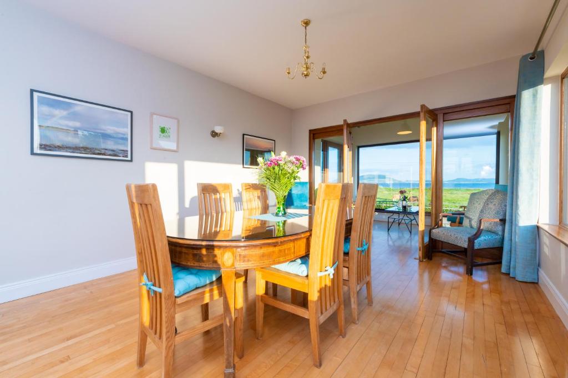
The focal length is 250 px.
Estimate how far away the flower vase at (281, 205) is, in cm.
234.0
